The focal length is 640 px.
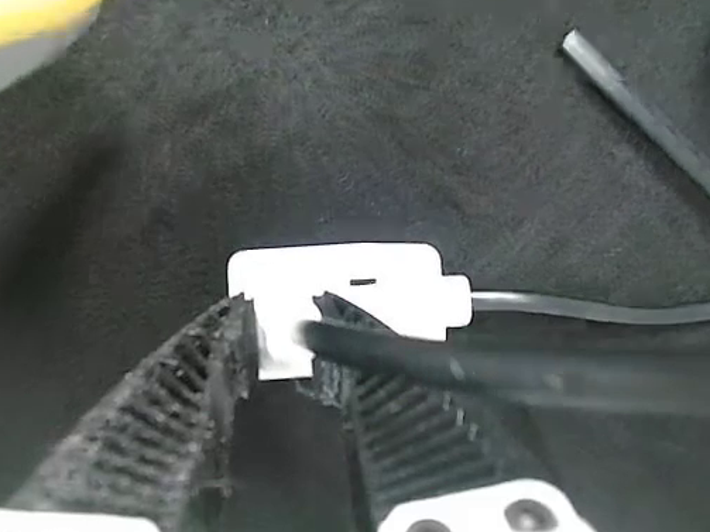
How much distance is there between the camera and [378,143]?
0.536 feet

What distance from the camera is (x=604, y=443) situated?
170 mm

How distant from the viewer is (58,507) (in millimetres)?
81

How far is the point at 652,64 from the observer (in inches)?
6.63

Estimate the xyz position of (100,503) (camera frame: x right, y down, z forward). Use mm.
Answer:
(-32, 30, 82)

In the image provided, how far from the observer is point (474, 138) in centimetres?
16.5

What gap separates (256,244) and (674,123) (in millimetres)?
113

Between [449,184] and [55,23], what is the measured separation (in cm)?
9.8

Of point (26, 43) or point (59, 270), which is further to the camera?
point (59, 270)

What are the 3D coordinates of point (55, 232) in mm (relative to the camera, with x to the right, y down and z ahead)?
(-75, -8, 158)

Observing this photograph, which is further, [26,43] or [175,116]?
[175,116]

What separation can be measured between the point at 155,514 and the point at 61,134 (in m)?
0.111

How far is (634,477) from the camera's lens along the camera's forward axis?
0.561ft

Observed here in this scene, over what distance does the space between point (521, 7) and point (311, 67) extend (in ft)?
0.186

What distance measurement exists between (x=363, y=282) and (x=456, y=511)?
7.2 cm

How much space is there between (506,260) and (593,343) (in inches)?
1.22

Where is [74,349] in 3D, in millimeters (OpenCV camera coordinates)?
(-70, 21, 160)

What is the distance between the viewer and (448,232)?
0.166m

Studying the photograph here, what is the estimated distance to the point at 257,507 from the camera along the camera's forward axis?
0.164 meters

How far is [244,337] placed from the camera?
123 mm
